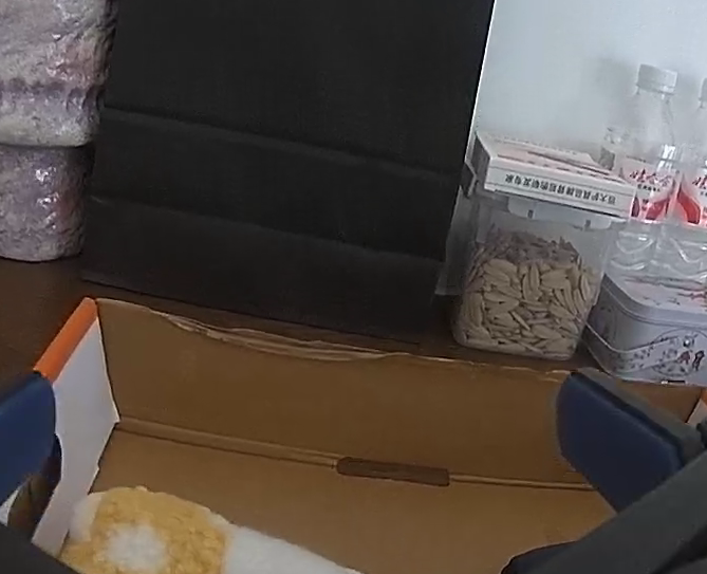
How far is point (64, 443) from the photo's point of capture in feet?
1.018

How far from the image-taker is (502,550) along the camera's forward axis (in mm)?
360

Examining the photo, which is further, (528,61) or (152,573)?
(528,61)

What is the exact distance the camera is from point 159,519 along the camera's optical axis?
0.815ft

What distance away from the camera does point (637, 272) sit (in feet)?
2.042

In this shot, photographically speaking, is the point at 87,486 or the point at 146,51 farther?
the point at 146,51

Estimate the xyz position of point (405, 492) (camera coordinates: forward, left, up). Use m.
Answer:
(0.394, -0.027, -0.105)

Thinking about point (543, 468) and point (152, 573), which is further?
point (543, 468)

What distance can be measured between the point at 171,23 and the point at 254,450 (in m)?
0.292

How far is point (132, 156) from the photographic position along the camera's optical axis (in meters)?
0.534

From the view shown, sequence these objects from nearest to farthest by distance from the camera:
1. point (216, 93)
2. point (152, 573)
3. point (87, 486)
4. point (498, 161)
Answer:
point (152, 573) → point (87, 486) → point (498, 161) → point (216, 93)

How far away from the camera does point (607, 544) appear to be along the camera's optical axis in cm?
7.3

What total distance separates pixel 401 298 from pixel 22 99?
302mm

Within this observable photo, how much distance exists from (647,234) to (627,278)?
47 mm

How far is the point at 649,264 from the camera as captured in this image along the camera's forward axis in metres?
0.626

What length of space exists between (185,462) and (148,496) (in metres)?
0.124

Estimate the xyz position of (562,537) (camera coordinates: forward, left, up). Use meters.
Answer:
(0.375, -0.105, -0.128)

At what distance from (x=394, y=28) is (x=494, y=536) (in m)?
0.325

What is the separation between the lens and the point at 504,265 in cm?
55.5

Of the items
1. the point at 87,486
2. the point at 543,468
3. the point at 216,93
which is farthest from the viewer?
the point at 216,93

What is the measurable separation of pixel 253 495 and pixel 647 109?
450 millimetres

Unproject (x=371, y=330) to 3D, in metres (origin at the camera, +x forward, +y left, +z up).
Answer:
(0.573, -0.013, -0.031)

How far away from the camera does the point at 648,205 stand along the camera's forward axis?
61.1 cm
